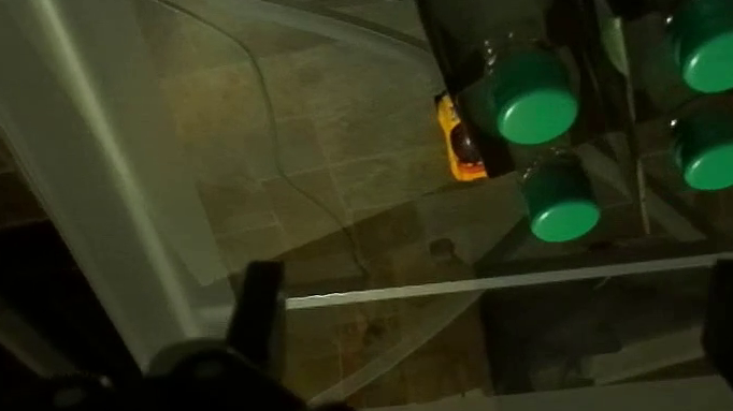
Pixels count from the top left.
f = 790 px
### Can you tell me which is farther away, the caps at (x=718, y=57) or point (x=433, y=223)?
point (x=433, y=223)

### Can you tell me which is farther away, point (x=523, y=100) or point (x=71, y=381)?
point (x=523, y=100)

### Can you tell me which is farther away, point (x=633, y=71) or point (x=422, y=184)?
point (x=422, y=184)

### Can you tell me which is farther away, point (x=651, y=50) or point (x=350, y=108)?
point (x=350, y=108)

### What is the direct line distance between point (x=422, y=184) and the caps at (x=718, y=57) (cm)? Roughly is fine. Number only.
33

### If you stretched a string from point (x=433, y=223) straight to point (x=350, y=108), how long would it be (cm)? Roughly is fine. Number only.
14

